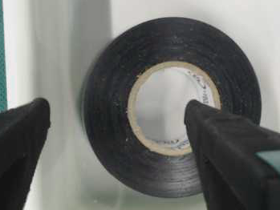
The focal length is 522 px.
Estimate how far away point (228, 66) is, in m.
0.207
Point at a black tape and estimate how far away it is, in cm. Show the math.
Position in the image: (172, 36)
Opposite edges: (108, 172), (225, 33)
Span in pixels = sqrt((225 - 108)^2 + (172 - 33)^2) = 182 px
Actual span: about 7.1 cm
Depth = focal length * actual span / span in pixels = 522 * 7.1 / 182 = 20.4 cm
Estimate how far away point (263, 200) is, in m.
0.093
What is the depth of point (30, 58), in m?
0.172
